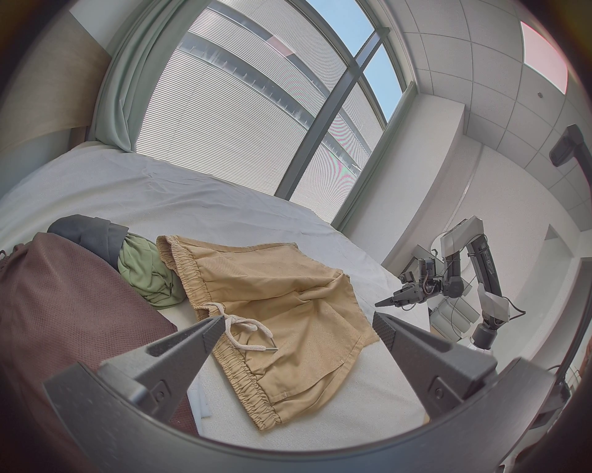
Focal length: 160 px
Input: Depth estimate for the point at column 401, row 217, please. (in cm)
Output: 180.2 centimeters.
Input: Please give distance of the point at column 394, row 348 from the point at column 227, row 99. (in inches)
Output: 53.2 inches.
